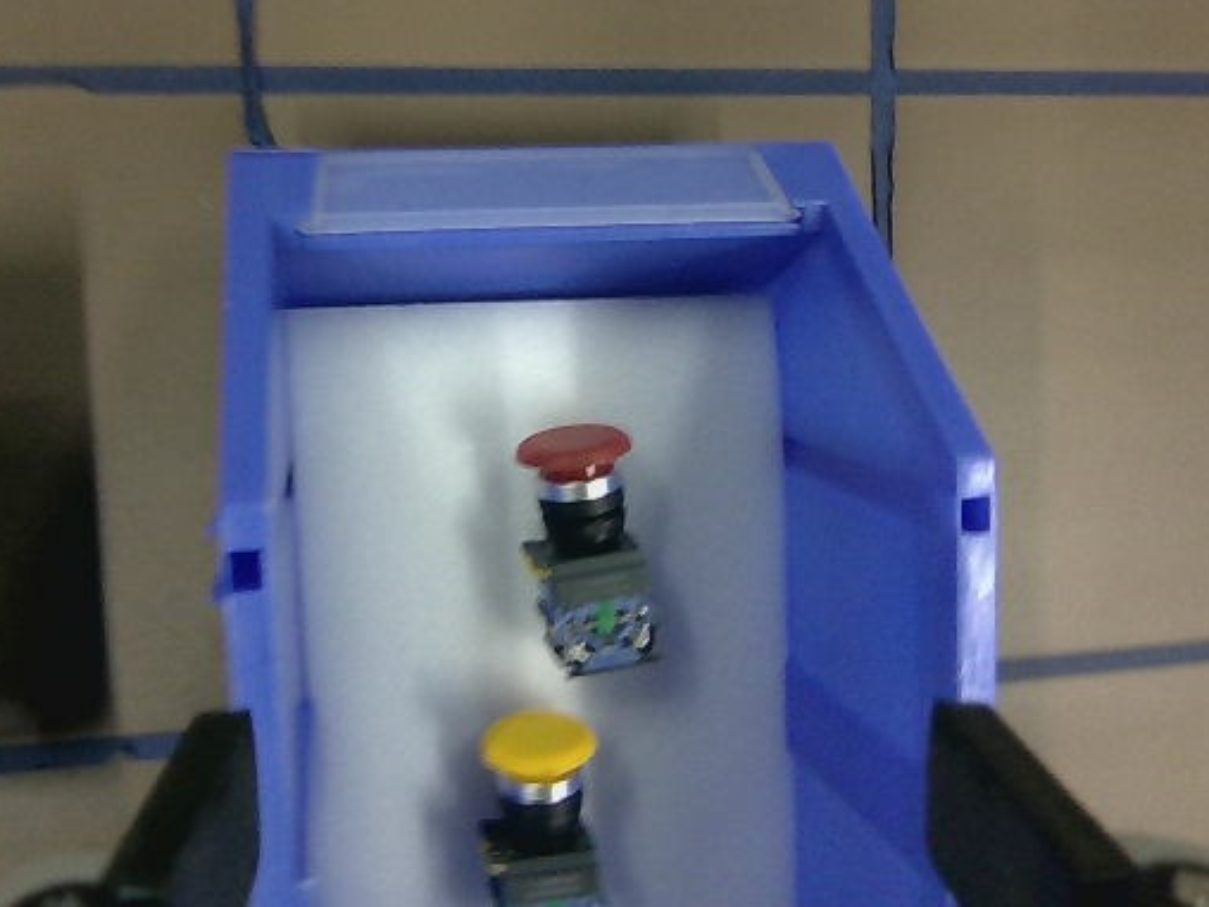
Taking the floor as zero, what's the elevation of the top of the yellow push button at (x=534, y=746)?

roughly 63 millimetres

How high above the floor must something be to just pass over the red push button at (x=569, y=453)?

roughly 63 millimetres

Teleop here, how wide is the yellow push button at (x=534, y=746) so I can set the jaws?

roughly 38 millimetres

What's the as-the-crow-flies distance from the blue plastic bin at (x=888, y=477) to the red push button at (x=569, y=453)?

roughly 96 millimetres

